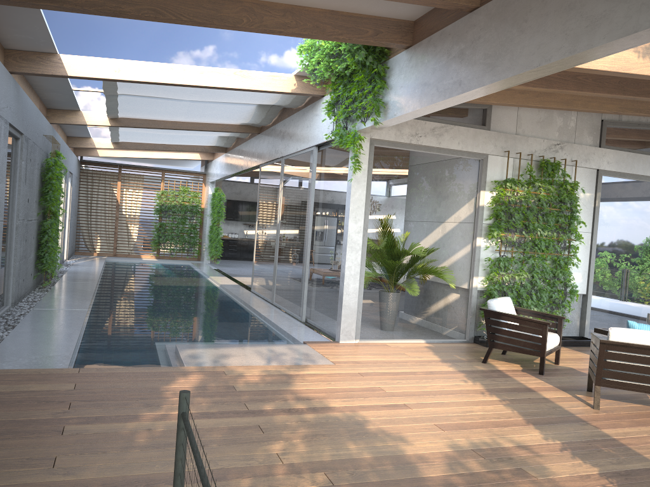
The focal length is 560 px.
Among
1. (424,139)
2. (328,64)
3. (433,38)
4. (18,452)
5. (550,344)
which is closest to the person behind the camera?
(18,452)

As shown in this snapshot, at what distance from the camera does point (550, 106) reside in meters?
7.53

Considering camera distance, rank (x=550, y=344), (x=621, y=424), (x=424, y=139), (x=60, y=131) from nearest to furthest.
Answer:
1. (x=621, y=424)
2. (x=550, y=344)
3. (x=424, y=139)
4. (x=60, y=131)

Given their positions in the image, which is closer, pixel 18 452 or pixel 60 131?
pixel 18 452

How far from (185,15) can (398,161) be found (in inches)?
133

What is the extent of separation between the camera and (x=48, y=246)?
999 centimetres

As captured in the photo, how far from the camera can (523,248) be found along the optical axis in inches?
311

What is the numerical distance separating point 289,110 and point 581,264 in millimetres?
5529

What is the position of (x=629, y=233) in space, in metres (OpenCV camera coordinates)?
(4.79, -0.15, 8.85)

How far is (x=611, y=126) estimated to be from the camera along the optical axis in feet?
28.3

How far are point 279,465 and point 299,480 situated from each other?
226mm

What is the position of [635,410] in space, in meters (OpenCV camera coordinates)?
(2.84, 1.53, 5.15)

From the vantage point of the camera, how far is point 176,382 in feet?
16.3

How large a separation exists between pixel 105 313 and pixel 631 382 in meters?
7.04

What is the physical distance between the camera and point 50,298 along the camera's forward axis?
9085mm

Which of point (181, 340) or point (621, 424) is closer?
point (621, 424)

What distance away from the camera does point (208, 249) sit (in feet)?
60.2

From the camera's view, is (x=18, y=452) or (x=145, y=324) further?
(x=145, y=324)

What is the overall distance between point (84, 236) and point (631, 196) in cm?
1659

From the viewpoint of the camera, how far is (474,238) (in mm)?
7882

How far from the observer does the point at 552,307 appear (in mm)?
8211

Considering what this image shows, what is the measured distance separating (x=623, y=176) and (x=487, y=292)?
9.99 ft

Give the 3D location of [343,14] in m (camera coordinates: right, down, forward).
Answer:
(0.18, -2.28, 5.59)
